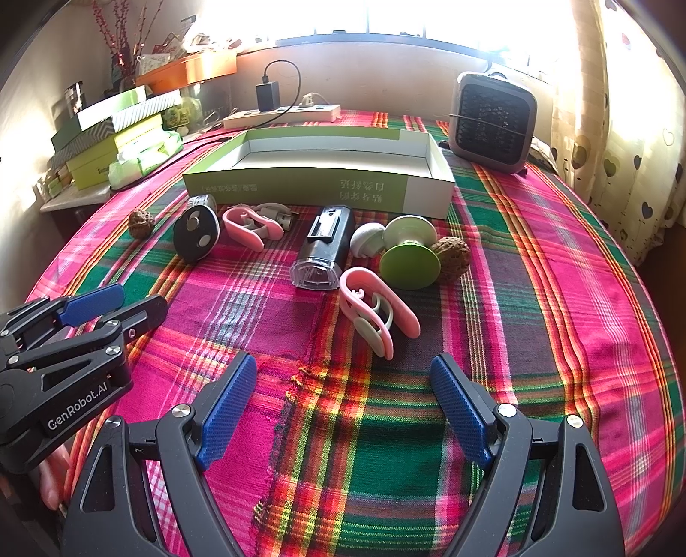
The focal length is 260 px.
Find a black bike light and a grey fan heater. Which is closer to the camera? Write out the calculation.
Black bike light: pixel (324, 251), depth ≈ 14.6 cm
Grey fan heater: pixel (492, 120), depth ≈ 24.8 cm
Compare the depths: 14.6 < 24.8
Closer: black bike light
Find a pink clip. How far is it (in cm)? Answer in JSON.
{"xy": [246, 225], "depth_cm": 18.0}
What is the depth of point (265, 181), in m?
0.20
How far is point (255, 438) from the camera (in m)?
0.10
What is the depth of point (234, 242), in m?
0.19
